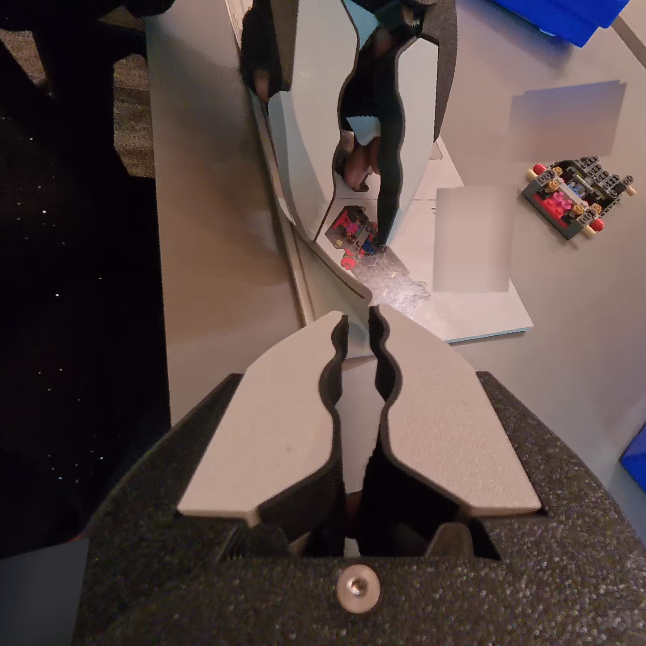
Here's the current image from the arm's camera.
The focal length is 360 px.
The distance separating the partly built lego model near (579, 198) and point (124, 186) is roughly 11.7 inches.
The distance separating point (347, 220) and point (0, 65) is roughly 7.3 inches.
The distance separating point (75, 301) and point (435, 516) is roughly 7.7 inches.
The distance separating point (340, 541) and point (277, 331) is roughly 3.5 inches.
From the lens, the partly built lego model near (579, 198) is about 9.5 inches away.
The extra depth of point (0, 65) over point (277, 331) is 1.6 inches.
The depth of point (124, 186) is 8.9 inches.
The distance from the camera to point (435, 516) is 2.5 inches.
